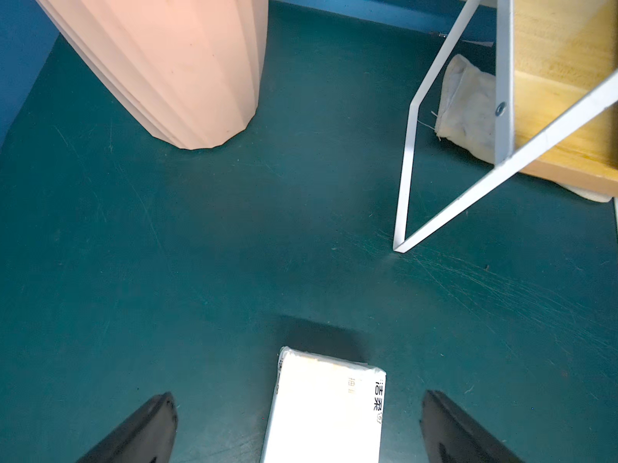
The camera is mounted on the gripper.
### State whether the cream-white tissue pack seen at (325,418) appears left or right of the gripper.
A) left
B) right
B) right

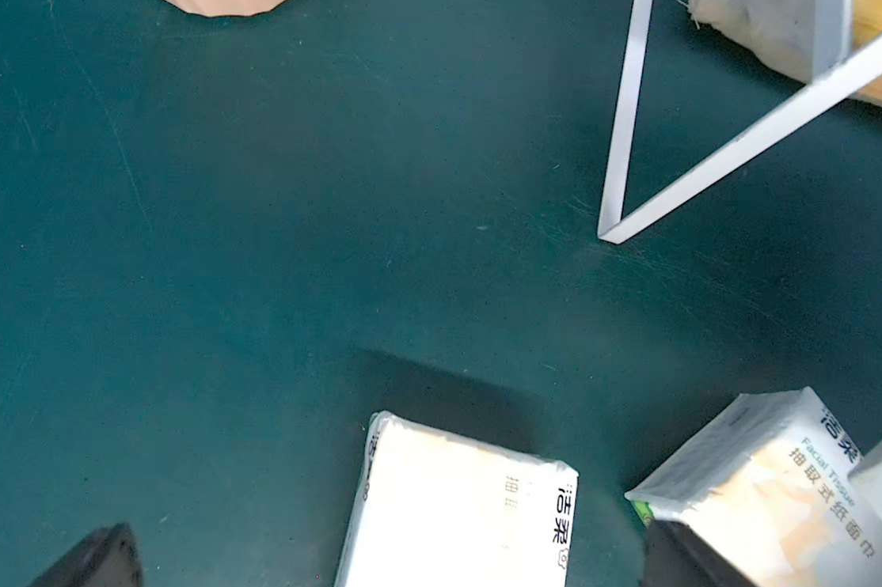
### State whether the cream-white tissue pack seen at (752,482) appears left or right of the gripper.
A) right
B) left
A) right

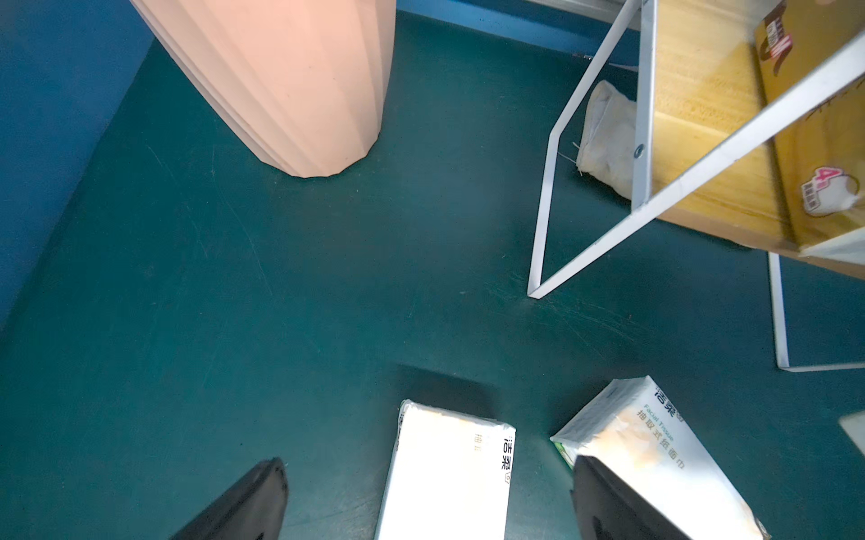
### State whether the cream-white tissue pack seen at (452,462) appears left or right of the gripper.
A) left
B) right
B) right

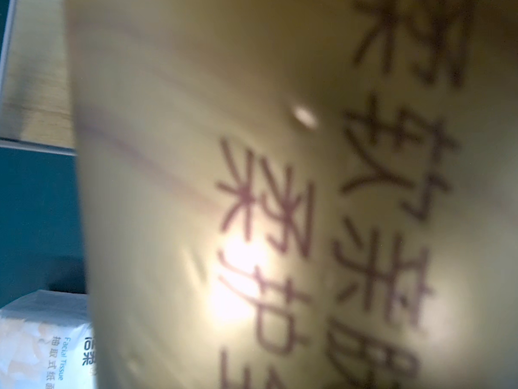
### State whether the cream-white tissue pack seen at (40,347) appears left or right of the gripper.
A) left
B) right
A) left

